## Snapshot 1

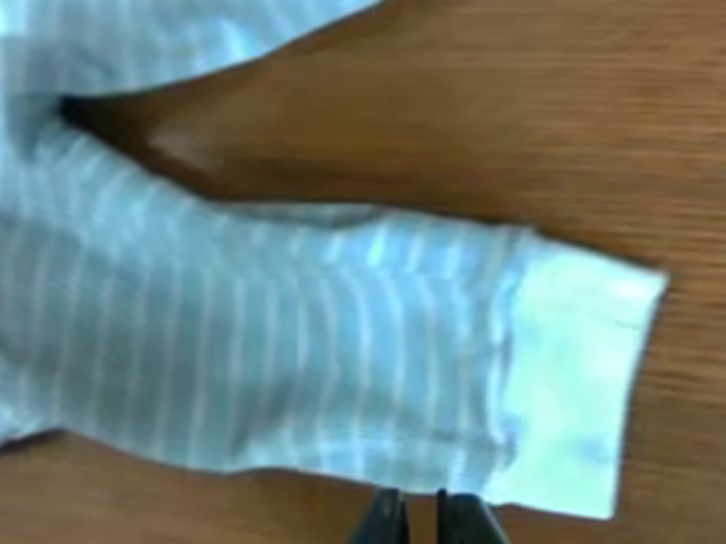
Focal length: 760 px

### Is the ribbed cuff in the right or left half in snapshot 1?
right

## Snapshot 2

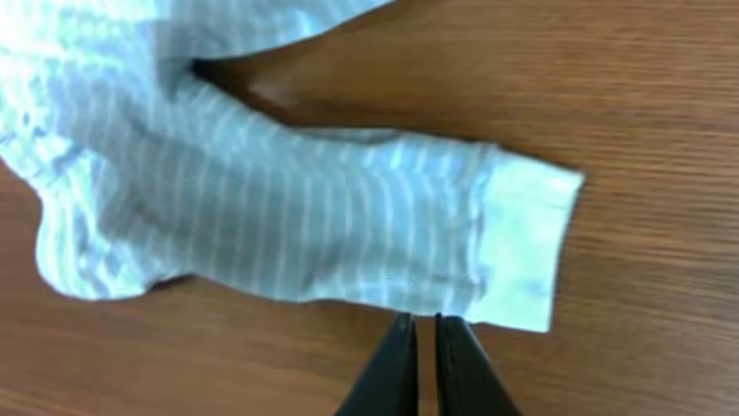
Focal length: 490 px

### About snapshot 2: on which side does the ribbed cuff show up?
right

